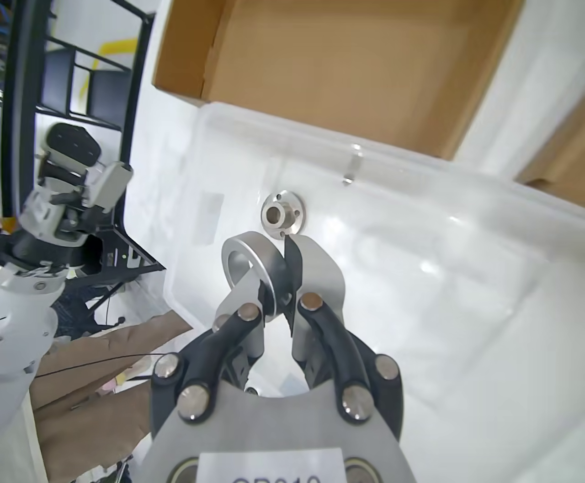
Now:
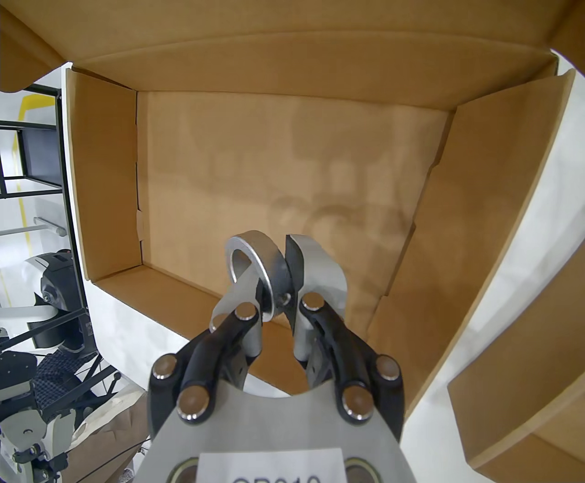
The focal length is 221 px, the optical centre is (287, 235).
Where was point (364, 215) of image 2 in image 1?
[428, 25]
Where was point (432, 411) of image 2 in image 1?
[471, 244]
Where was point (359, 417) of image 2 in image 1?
on the gripper
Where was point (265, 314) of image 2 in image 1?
on the gripper
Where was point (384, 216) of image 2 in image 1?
[447, 24]
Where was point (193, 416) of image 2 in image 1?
on the gripper
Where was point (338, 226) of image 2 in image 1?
[401, 39]
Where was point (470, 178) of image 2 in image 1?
out of view
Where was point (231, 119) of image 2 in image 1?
out of view
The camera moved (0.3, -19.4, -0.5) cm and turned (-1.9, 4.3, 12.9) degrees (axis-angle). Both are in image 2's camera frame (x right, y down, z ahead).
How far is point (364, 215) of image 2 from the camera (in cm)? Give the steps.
Match in image 1: (428, 25)
Lens distortion: too large to triangulate
Depth by eye ≈ 17.9 cm
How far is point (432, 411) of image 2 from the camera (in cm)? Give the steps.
Match in image 1: (471, 244)
Lens distortion: too large to triangulate
Depth by eye ≈ 19.1 cm
